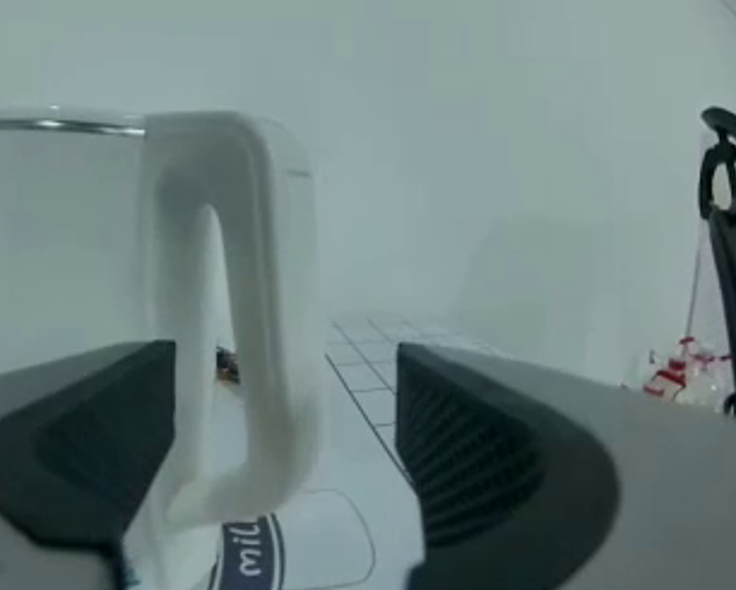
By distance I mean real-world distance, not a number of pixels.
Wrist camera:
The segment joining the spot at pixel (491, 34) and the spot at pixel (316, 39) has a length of 48.7 cm.
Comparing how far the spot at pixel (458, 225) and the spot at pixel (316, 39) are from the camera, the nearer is the spot at pixel (316, 39).
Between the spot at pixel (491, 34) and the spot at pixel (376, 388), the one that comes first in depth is the spot at pixel (376, 388).
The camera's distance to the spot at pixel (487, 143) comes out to 85.5 cm.
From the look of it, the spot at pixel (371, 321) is 81.6 cm from the camera.
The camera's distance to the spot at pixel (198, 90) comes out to 56.7 cm.
